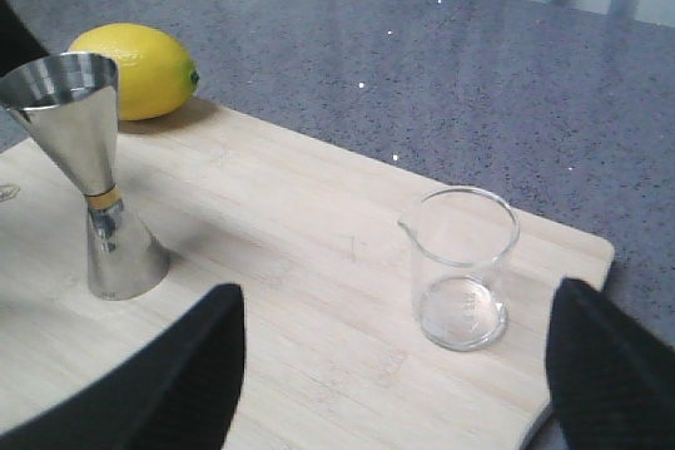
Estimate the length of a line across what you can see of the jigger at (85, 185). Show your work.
True size ≈ 12.3 cm
Edges: (50, 56), (117, 298)
Apparent size = √((117 - 50)² + (298 - 56)²) = 251 px
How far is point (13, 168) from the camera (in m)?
0.39
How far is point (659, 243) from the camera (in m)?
0.36
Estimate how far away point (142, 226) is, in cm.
31.7
